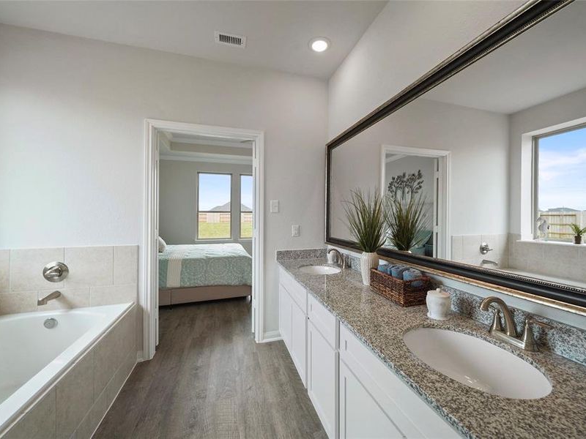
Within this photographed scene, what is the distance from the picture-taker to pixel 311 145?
2.59 metres

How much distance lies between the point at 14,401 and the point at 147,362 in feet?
4.00

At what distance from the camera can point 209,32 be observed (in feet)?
6.54

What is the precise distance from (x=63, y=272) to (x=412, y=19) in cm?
309

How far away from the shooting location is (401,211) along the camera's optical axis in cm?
157

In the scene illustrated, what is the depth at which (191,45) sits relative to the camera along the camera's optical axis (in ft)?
7.09

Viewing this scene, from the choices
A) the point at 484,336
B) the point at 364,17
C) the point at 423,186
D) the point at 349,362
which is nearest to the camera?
the point at 484,336

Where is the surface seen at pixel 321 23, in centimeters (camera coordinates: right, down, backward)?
(22, -147, -183)

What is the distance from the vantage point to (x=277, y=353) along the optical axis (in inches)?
90.1

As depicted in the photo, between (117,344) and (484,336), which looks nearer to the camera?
(484,336)

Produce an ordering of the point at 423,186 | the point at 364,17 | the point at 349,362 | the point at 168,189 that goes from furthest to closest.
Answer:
the point at 168,189 → the point at 364,17 → the point at 423,186 → the point at 349,362

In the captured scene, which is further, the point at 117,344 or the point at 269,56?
the point at 269,56

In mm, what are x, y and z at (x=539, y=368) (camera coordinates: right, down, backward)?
(761, 459, -720)

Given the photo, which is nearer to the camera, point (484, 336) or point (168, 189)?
point (484, 336)

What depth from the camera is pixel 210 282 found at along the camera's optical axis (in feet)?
11.3

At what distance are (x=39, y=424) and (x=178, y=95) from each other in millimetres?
2335

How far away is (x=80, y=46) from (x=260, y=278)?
2495 millimetres

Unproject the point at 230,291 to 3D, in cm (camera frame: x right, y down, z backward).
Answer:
(-89, 104, -359)

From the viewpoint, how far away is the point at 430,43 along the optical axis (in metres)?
1.29

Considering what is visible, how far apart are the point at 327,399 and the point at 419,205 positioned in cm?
120

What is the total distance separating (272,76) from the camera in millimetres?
2482

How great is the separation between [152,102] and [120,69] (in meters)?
0.36

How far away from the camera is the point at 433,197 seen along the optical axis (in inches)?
52.1
